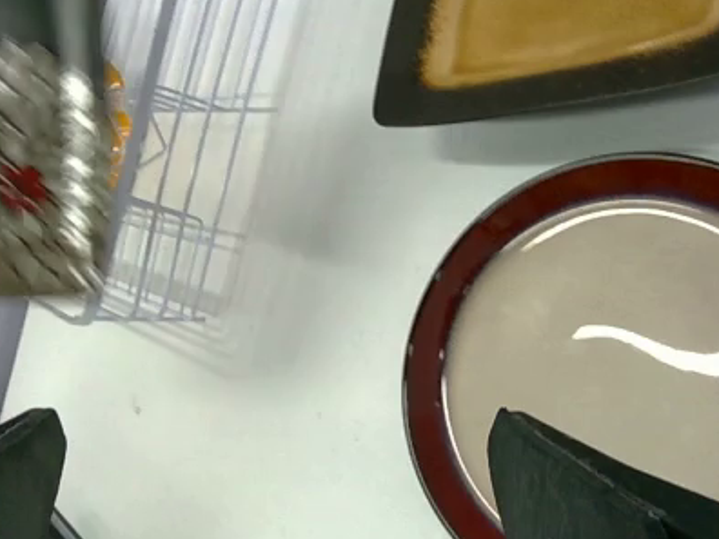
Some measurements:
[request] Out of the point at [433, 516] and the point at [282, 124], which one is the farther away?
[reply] the point at [282, 124]
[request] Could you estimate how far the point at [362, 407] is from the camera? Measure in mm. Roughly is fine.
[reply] 427 mm
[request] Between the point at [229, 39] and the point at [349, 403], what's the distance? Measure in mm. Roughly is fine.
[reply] 339 mm
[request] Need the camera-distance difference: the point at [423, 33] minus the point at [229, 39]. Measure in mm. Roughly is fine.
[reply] -207 mm
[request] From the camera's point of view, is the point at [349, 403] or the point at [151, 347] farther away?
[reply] the point at [151, 347]
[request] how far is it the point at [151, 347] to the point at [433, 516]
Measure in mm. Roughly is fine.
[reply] 314 mm
